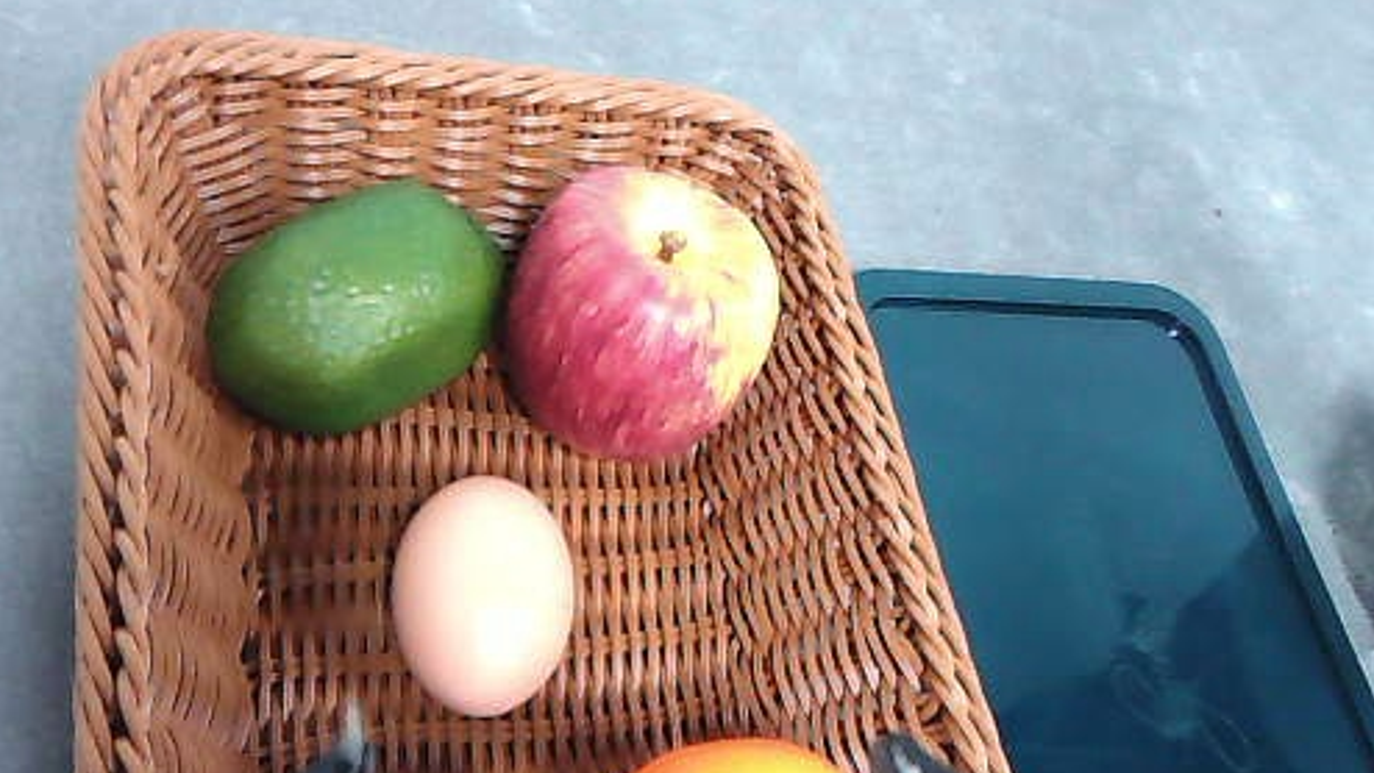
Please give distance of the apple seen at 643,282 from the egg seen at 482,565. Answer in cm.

They're about 8.0 centimetres apart.

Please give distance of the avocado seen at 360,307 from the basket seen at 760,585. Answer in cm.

They're about 13.2 centimetres apart.

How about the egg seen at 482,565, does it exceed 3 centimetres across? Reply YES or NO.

YES

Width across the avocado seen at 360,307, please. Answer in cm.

It measures about 5.2 centimetres.

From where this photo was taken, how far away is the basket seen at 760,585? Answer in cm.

The camera is 34.8 centimetres from the basket seen at 760,585.

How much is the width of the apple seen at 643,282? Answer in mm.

I'd say 67 millimetres.

